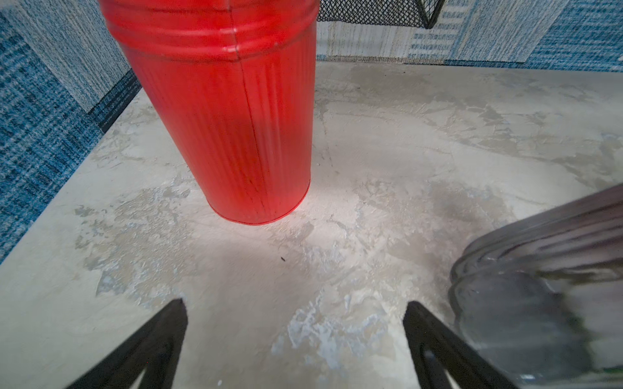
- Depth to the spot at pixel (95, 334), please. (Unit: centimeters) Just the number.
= 15
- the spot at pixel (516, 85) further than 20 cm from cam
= Yes.
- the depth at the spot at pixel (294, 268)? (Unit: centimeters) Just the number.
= 17
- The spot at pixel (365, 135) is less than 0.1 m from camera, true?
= No.
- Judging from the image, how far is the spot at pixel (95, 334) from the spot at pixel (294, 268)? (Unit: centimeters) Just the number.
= 14
